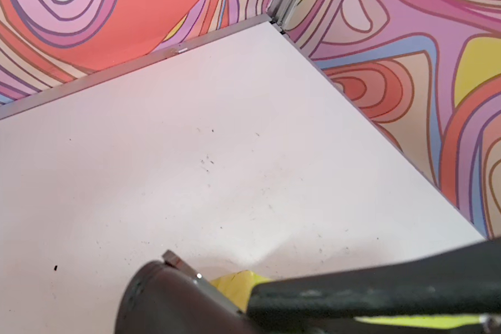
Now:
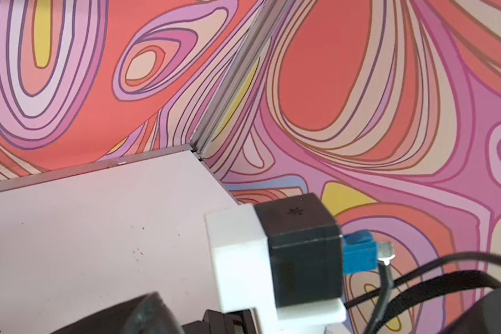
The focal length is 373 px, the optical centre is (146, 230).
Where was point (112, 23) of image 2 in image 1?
out of view
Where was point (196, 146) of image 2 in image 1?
[276, 15]
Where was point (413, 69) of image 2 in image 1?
out of view
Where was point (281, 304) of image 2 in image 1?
moved
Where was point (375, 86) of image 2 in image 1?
out of view
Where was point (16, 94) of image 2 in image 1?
out of view
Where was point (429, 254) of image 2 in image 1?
out of view
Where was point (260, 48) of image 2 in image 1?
out of view
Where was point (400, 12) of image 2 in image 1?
out of view
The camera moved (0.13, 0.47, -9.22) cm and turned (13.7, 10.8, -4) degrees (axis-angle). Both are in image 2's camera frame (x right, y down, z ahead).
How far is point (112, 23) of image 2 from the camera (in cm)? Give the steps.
Match in image 1: out of view, so can't triangulate
Depth ≈ 56.4 cm
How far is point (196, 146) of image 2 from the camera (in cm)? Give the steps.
Match in image 1: (276, 15)
Lens distortion: small, but non-square pixels can throw off triangulation
Depth ≈ 93.3 cm
